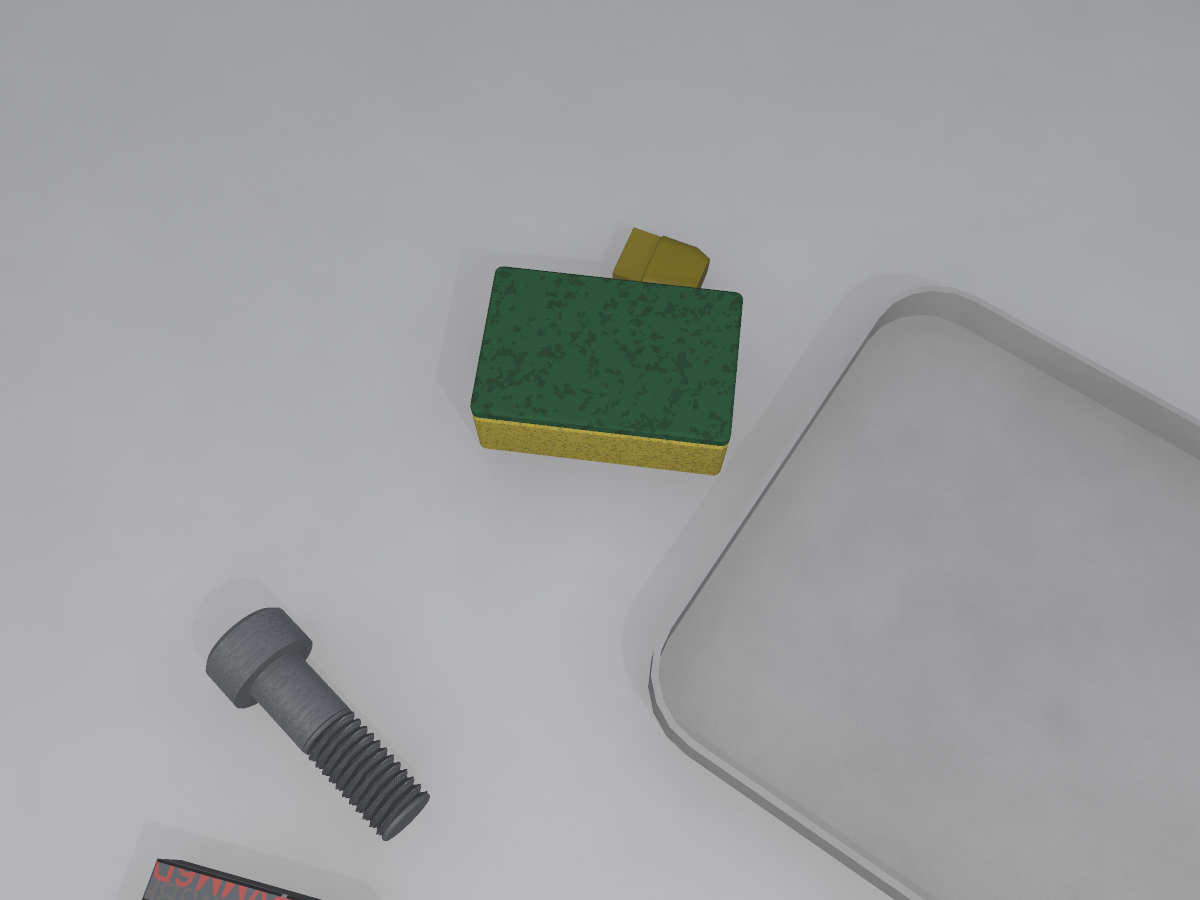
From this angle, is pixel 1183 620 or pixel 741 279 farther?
pixel 741 279

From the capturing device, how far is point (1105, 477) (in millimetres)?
397

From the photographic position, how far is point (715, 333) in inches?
15.04

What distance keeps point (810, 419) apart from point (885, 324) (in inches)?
2.43

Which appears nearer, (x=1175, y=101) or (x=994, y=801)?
(x=994, y=801)

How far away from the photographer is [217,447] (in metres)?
0.40

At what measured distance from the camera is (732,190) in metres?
0.45

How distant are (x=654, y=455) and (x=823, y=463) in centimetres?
6.3

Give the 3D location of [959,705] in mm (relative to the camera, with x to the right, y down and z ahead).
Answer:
(120, 86, 367)

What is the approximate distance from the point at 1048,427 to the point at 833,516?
8.9 centimetres

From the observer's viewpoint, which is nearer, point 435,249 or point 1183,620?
point 1183,620

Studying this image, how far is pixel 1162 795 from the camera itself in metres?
0.36

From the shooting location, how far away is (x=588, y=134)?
1.497 feet

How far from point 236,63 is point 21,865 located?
32.3 cm

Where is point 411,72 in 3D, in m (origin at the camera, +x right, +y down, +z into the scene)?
(-0.081, -0.161, 0.468)

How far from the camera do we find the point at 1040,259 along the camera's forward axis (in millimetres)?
434

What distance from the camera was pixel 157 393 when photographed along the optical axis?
16.22 inches
